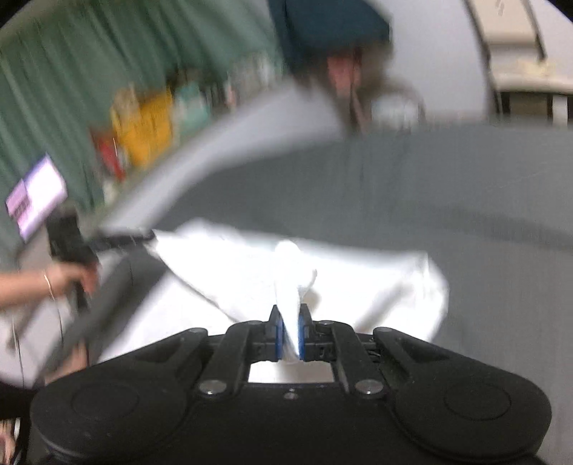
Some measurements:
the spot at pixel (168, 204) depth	0.819 m
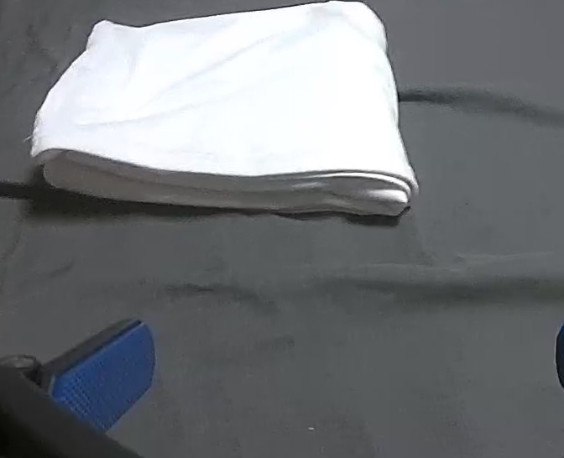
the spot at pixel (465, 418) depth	0.272 m
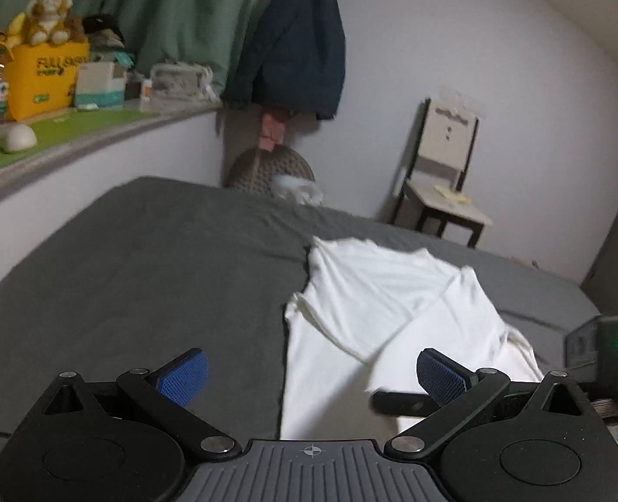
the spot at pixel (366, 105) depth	1.676 m
